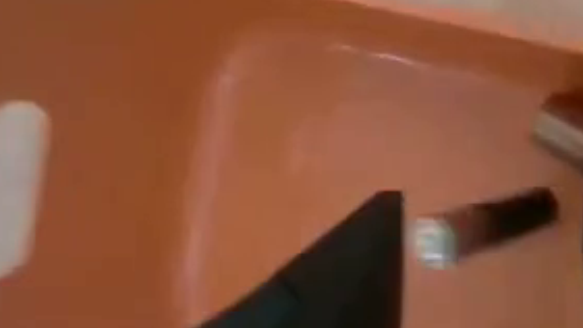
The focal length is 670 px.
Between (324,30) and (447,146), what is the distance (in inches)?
2.01

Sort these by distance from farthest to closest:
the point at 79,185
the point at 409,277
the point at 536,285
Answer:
the point at 79,185
the point at 409,277
the point at 536,285

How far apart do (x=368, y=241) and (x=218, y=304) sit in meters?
0.155

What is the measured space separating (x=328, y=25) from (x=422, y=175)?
2.00 inches

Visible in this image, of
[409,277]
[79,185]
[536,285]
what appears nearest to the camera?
[536,285]

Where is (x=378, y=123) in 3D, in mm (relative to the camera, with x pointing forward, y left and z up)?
(190, -25, 11)

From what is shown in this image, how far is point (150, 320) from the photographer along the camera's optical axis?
23.5 centimetres

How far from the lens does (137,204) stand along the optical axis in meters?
0.224

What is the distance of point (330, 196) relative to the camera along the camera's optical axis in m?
0.202

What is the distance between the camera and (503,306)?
0.169 m

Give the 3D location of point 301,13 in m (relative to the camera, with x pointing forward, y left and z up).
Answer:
(0.193, -0.003, 0.043)

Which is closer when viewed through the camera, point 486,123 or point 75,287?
point 486,123

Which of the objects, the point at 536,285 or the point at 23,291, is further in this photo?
the point at 23,291

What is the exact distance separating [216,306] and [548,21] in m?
0.140

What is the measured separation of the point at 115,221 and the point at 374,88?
0.089 m

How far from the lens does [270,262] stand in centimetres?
21.8

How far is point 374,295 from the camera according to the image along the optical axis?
0.254 ft

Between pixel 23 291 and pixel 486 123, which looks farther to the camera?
pixel 23 291

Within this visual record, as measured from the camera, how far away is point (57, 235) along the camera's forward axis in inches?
8.22

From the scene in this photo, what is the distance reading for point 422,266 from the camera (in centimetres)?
18.4

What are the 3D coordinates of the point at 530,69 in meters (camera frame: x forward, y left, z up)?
(0.154, -0.057, 0.023)

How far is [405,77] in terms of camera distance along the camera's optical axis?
7.27 inches

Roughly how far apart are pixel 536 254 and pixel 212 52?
116mm
